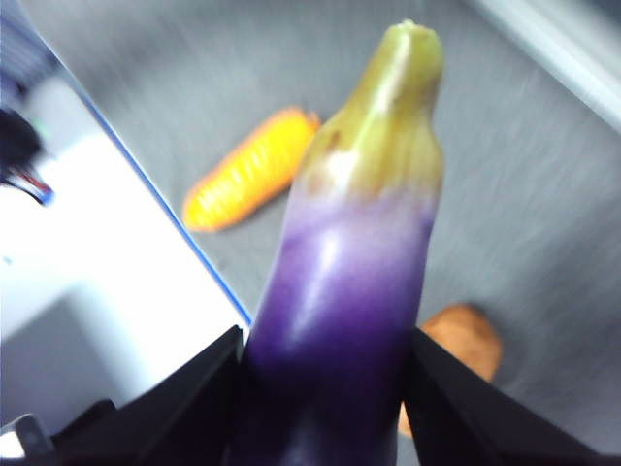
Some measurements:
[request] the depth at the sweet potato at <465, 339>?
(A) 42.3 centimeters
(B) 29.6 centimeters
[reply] (B) 29.6 centimeters
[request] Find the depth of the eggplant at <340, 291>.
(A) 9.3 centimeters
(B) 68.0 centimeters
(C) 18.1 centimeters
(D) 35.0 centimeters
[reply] (A) 9.3 centimeters
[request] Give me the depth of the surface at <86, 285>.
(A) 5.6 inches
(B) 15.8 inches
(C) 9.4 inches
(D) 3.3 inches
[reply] (B) 15.8 inches
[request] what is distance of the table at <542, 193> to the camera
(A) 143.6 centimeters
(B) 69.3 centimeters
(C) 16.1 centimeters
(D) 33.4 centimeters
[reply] (D) 33.4 centimeters
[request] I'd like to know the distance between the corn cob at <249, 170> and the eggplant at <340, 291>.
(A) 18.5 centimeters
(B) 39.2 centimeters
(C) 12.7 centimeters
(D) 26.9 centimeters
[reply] (D) 26.9 centimeters
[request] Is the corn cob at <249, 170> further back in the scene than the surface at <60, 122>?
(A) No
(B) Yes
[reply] (A) No
